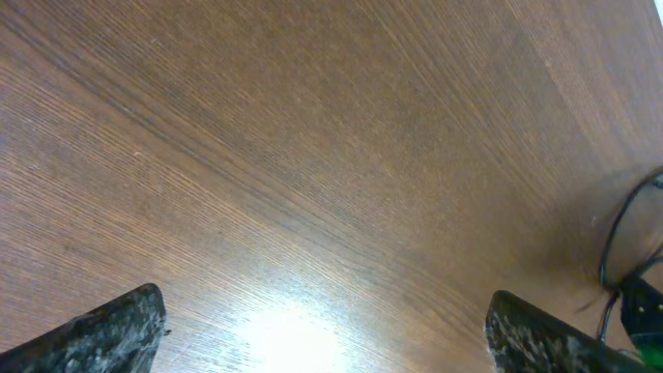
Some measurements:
### depth from camera for the surface at (279,240)
A) 175 millimeters
B) 280 millimeters
B)

### What's the depth to the surface at (141,51)?
A) 869 millimeters
B) 426 millimeters
C) 208 millimeters
D) 102 millimeters
C)

### Let me know how far beyond the surface at (233,21) the surface at (224,344) sits along the viewing direction.
A) 108 millimeters
B) 67 millimeters
B)

### So how far away from us is the surface at (98,249) in this picture?
A) 23 millimeters
B) 50 millimeters
C) 107 millimeters
D) 231 millimeters
D)

### What is the direct line distance between the surface at (98,249) and the surface at (141,51)?
A) 220 millimeters
B) 53 millimeters
C) 137 millimeters
D) 85 millimeters
C)

### Distance of the surface at (279,240) relative to the surface at (487,261)?
A) 519 millimeters
B) 249 millimeters
B)

